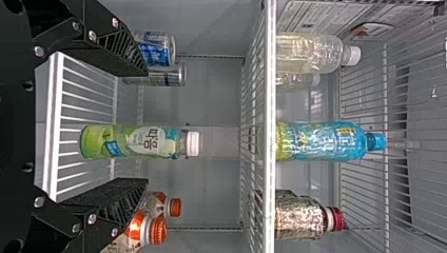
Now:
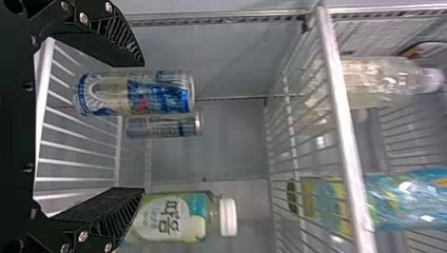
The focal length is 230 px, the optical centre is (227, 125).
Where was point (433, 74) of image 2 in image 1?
[355, 51]
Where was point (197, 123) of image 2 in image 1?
[180, 76]
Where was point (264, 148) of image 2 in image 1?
[239, 102]
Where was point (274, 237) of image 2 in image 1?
[239, 172]
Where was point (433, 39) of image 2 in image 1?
[375, 20]
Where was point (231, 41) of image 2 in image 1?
[207, 9]
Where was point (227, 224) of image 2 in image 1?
[191, 148]
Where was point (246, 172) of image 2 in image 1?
[222, 120]
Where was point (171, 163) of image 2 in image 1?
[160, 109]
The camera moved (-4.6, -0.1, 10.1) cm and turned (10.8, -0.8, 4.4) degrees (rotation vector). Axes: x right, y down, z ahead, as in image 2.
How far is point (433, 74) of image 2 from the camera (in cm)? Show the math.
In image 1: (355, 51)
Lens distortion: small
Without the rotation = (355, 51) rotated by (-10.8, 0.8, -4.4) degrees = (349, 87)
Parallax in x = 349 - 433 = -84 px
Pixels from centre = 349 - 227 = 122 px
Depth = (focal length * move right - pixels from centre * move ahead) / parallax = (230 * (-4.6) - 122 * 10.1) / (-84) = (-1058 - 1232.2) / (-84) = -2290.2 / (-84) = 27.3 cm
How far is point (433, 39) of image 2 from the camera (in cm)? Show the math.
In image 1: (375, 20)
Lens distortion: small
Without the rotation = (375, 20) rotated by (-10.8, 0.8, -4.4) degrees = (363, 58)
Parallax in x = 363 - 433 = -70 px
Pixels from centre = 363 - 227 = 136 px
Depth = (focal length * move right - pixels from centre * move ahead) / parallax = (230 * (-4.6) - 136 * 10.1) / (-70) = (-1058 - 1373.6) / (-70) = -2431.6 / (-70) = 34.7 cm
